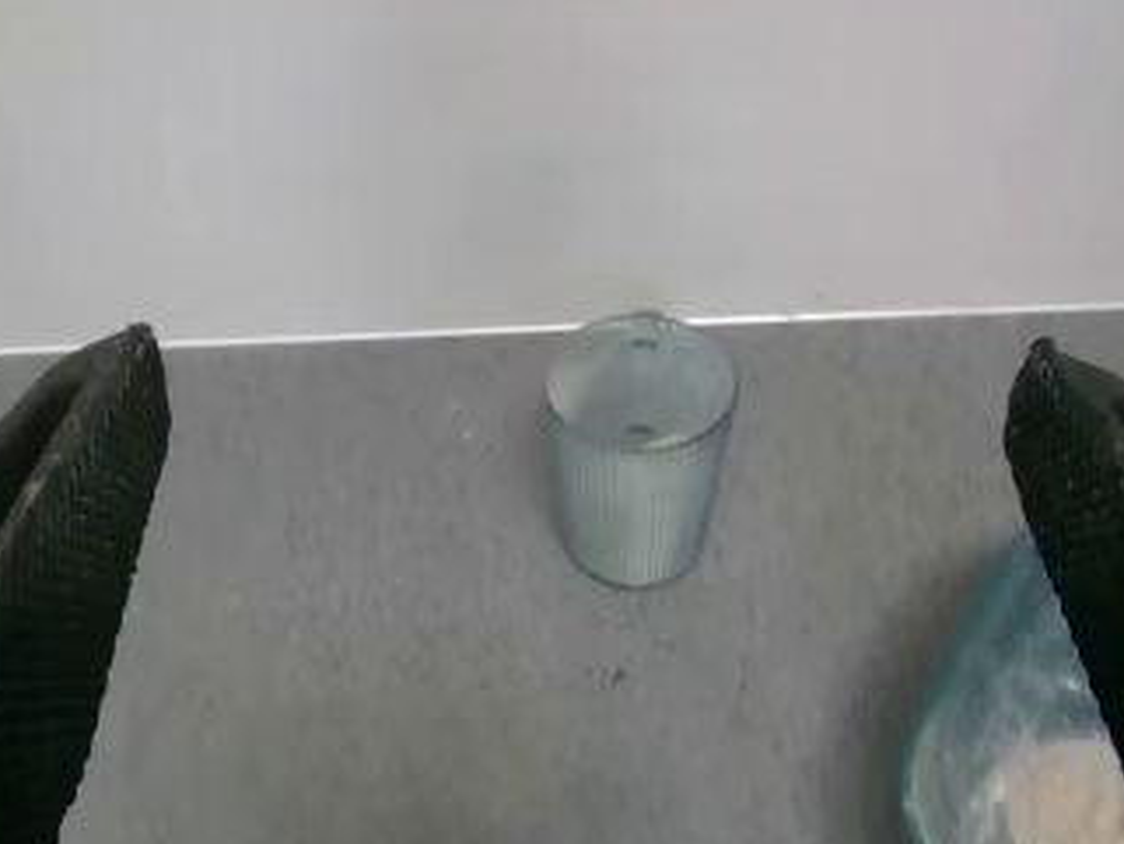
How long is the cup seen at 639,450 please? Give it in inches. around 5.0 inches
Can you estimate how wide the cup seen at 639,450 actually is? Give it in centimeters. Probably around 7.3 centimeters.
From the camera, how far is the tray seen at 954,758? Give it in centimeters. 43.2 centimeters from the camera.
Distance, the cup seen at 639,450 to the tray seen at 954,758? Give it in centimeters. Close to 16.9 centimeters.
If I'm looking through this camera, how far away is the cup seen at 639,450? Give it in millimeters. About 460 millimeters.
